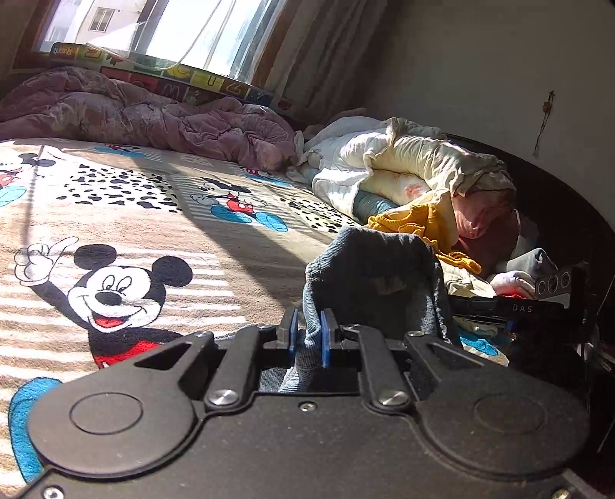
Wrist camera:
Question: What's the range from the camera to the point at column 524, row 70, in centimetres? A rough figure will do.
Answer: 99 centimetres from the camera.

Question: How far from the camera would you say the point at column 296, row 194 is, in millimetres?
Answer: About 1066 millimetres.

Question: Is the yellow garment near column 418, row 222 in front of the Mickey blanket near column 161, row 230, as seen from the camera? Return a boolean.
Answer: False

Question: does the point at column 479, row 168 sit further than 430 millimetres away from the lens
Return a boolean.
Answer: True

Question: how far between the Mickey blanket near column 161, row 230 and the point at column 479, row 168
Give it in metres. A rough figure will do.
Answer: I'd say 0.93 metres.

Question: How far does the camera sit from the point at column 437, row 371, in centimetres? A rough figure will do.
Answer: I'd say 7 centimetres.

